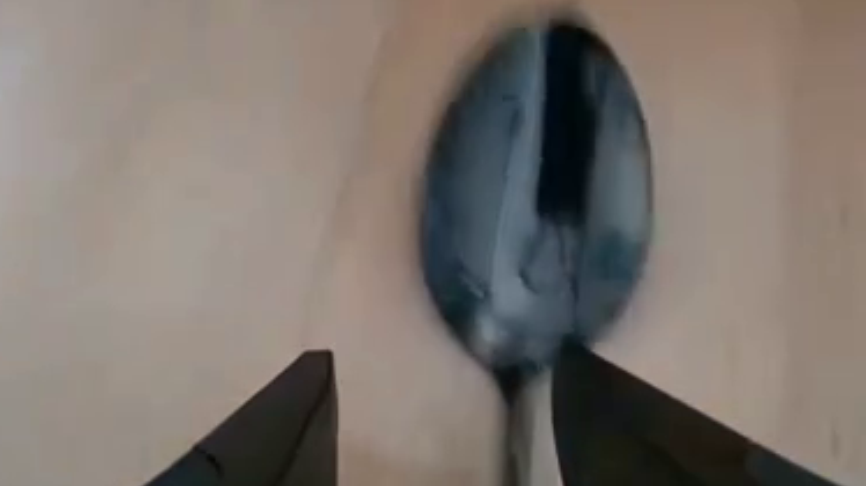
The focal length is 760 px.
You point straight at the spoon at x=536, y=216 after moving 0.8 inches right and 0.6 inches up.
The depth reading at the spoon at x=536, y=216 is 5.5 inches.
